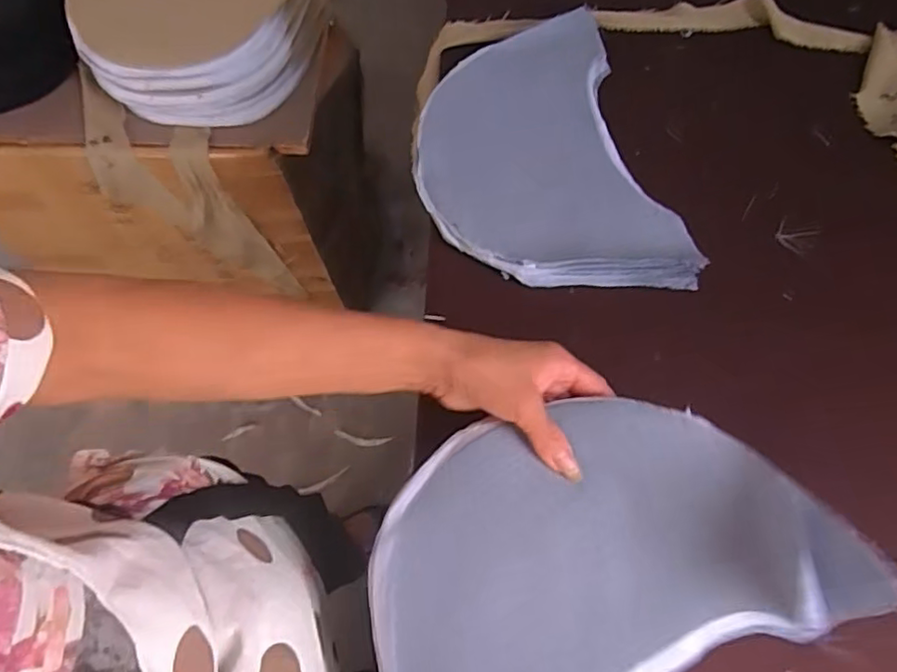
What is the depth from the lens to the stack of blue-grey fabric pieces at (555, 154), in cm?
55.4
